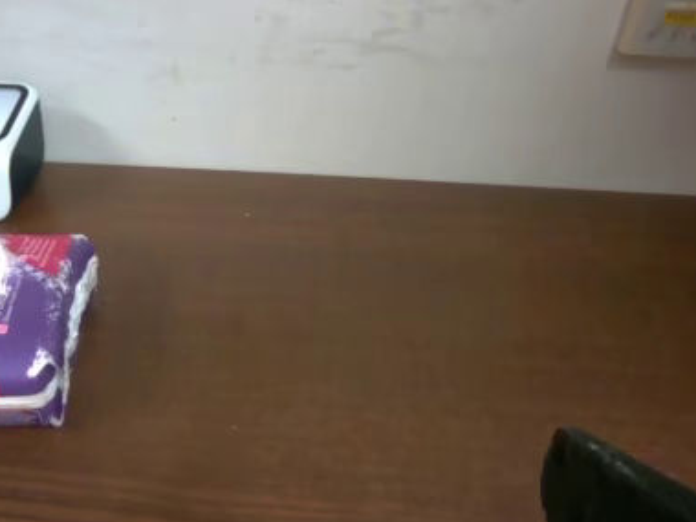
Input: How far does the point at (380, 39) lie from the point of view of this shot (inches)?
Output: 23 inches
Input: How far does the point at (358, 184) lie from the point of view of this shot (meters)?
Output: 0.63 meters
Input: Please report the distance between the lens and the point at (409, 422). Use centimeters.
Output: 35 centimeters
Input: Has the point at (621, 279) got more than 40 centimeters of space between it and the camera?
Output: yes
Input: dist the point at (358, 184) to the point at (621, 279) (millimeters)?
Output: 253 millimeters
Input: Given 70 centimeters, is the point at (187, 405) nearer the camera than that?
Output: yes
